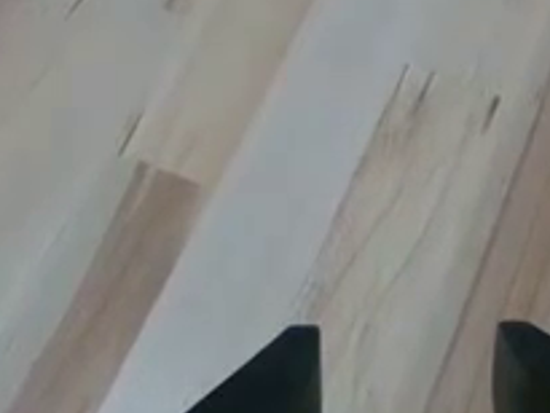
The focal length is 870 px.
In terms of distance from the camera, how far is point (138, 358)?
0.979 feet

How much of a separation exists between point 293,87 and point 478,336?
0.385 feet

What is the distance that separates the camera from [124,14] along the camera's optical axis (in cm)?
35.2

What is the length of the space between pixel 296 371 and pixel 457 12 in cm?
27.9

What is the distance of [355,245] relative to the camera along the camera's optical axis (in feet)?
1.013

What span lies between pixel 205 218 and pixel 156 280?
28mm

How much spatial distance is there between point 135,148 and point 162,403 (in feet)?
0.314

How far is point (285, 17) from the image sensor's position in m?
0.347

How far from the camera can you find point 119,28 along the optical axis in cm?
35.0

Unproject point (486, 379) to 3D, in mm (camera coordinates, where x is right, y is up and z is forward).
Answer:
(71, -58, 288)

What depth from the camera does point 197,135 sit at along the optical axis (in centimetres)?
32.9

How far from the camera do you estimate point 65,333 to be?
0.995ft

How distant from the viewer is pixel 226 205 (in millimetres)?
318

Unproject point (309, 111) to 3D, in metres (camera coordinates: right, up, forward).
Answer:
(0.014, 0.036, 0.331)

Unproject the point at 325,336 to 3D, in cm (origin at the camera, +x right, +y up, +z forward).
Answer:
(1.8, -4.4, 29.7)

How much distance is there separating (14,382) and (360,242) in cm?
12.7

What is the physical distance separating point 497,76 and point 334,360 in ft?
0.419

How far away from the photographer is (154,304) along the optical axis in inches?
12.01
